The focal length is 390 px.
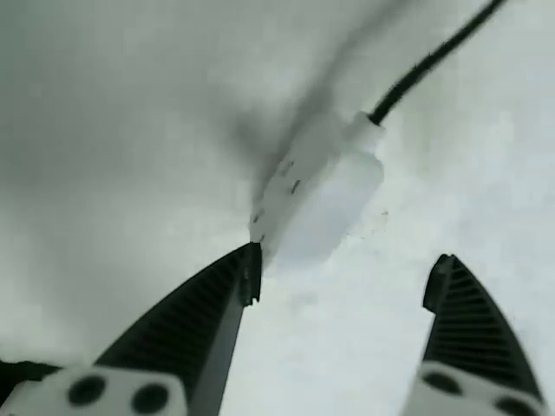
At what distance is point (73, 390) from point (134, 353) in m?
0.014

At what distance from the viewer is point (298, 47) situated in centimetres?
12.6

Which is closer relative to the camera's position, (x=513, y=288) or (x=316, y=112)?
(x=316, y=112)

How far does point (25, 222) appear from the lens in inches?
6.33

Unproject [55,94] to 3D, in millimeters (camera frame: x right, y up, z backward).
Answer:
(-75, 37, -136)

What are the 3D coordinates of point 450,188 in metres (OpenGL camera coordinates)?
(0.066, 0.005, -0.146)

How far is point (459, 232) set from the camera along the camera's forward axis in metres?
0.154

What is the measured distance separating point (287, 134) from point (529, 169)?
8.7 cm

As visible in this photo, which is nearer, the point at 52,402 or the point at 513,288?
the point at 52,402

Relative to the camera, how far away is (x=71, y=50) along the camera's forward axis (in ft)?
0.424

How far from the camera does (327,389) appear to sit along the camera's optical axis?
0.653ft

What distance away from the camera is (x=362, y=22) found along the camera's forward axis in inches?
4.80

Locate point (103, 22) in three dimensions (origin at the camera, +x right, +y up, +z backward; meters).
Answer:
(-0.053, 0.057, -0.125)

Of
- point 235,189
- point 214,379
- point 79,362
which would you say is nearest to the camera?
point 214,379

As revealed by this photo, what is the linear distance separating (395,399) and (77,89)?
199 millimetres

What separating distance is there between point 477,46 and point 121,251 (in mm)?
151

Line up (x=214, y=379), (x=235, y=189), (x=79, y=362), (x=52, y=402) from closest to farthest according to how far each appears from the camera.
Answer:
(x=52, y=402) < (x=214, y=379) < (x=235, y=189) < (x=79, y=362)

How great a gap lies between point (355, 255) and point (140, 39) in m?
0.111

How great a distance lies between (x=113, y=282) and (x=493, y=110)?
16.4 centimetres

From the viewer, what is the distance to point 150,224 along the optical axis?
158mm

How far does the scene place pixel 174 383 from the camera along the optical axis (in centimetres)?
7.5

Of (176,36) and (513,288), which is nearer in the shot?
(176,36)

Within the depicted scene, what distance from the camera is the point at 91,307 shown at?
0.181m
